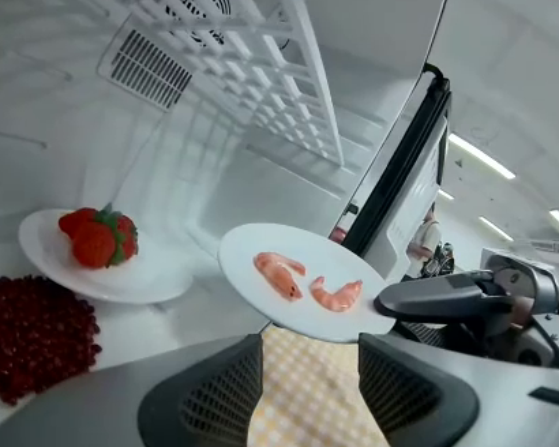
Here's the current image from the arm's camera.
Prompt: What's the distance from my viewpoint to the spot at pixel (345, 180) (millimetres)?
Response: It's 276 millimetres away.

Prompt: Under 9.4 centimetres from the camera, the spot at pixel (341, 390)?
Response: nope

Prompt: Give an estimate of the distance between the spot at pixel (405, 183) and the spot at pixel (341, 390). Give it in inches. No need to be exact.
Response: roughly 12 inches

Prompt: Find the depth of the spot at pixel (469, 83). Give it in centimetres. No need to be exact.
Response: That's 185 centimetres.

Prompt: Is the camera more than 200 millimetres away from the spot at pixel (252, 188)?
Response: yep

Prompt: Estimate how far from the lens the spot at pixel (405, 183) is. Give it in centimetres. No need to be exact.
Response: Roughly 27 centimetres.

